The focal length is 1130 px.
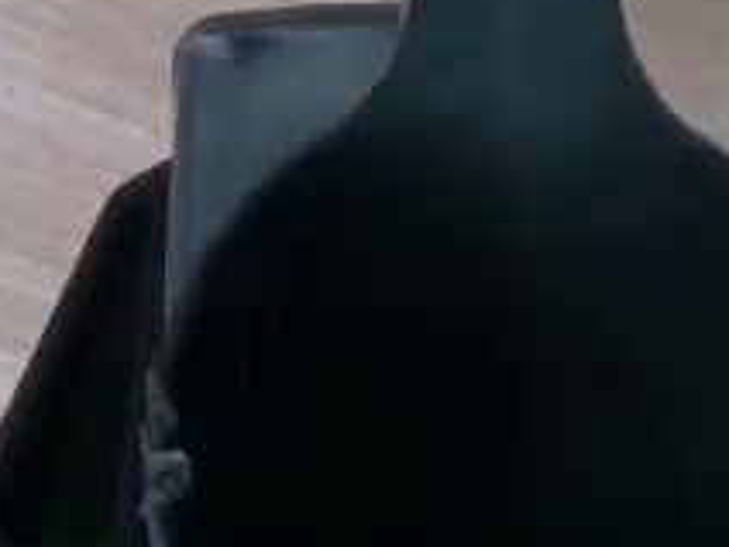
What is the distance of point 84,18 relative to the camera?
30.1 cm

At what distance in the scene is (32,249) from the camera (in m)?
0.290

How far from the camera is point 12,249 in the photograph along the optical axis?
290mm

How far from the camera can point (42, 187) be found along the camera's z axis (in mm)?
293

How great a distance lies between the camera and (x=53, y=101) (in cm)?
29.7
